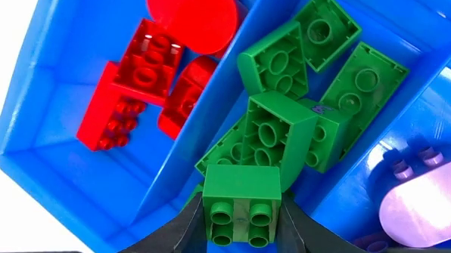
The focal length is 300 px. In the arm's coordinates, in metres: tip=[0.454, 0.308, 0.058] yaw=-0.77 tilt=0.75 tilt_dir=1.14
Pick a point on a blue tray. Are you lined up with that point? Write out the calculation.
Blue tray: at (421, 16)
Spot straight below the gripper: (242, 197)
Error right in the picture: about 0.076 m
Error up in the picture: about 0.082 m
Picture right, in the arm's axes = (cos(yaw), sin(yaw)) = (cos(-0.77), sin(-0.77)) = (0.718, -0.696)
Picture up, in the arm's axes = (-sin(yaw), cos(yaw)) = (0.696, 0.718)
Move = error right * picture right + error up * picture up = 0.076 * (0.718, -0.696) + 0.082 * (0.696, 0.718) = (0.112, 0.006) m
New position = tip + move = (0.454, 0.308) + (0.112, 0.006) = (0.566, 0.314) m
Length of the move = sqrt(0.112^2 + 0.006^2) = 0.112 m
Lined up (within 0.02 m)? 0.112 >= 0.02, so no
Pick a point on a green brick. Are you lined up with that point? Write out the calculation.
Green brick: at (330, 31)
Spot straight below the gripper: (242, 197)
Error right in the picture: about 0.039 m
Error up in the picture: about 0.084 m
Picture right, in the arm's axes = (cos(yaw), sin(yaw)) = (cos(-0.77), sin(-0.77)) = (0.718, -0.696)
Picture up, in the arm's axes = (-sin(yaw), cos(yaw)) = (0.696, 0.718)
Move = error right * picture right + error up * picture up = 0.039 * (0.718, -0.696) + 0.084 * (0.696, 0.718) = (0.086, 0.033) m
New position = tip + move = (0.454, 0.308) + (0.086, 0.033) = (0.540, 0.341) m
Length of the move = sqrt(0.086^2 + 0.033^2) = 0.092 m
Lined up (within 0.02 m)? 0.092 >= 0.02, so no
